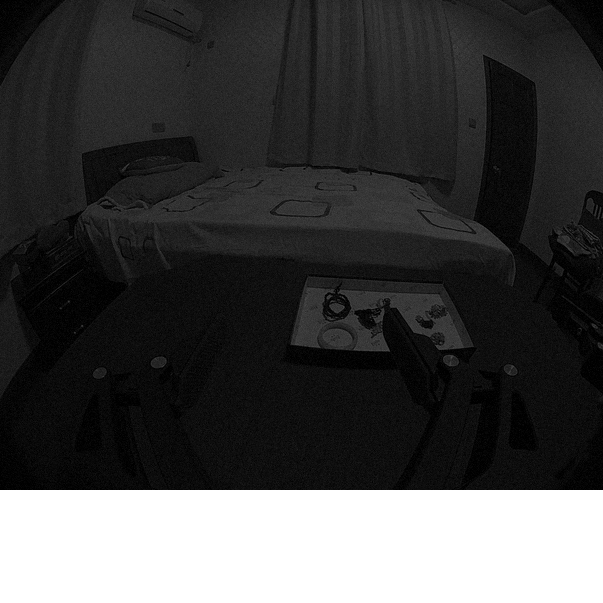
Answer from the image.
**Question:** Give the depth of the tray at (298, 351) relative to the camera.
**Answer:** The tray at (298, 351) lies at roughly 13.2 in from the camera.

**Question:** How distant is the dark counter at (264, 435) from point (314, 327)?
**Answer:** The real-world distance between point (314, 327) and the dark counter at (264, 435) is approximately 8.8 in.

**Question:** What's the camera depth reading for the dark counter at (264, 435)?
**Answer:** Relative to the camera, the dark counter at (264, 435) sits at a depth of 8.8 in.

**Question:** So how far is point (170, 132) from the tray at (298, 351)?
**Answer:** The estimated distance from the tray at (298, 351) to point (170, 132) is 87.8 in.

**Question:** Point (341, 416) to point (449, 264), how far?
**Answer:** The segment joining point (341, 416) and point (449, 264) has a length of 23.1 in.

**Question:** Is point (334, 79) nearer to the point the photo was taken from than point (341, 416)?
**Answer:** Nope.

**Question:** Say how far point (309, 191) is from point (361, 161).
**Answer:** Point (361, 161) lies at a distance from point (309, 191) of about 37.5 in.

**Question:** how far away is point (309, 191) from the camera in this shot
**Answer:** Looking through the camera, point (309, 191) is about 46.3 in away.

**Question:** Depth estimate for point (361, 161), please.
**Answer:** From the look of it, point (361, 161) is 73.9 in from the camera.

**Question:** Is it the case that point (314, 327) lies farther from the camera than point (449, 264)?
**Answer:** Nope.

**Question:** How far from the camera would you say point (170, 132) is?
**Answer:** The distance from the camera to point (170, 132) comes out to 68.8 in.

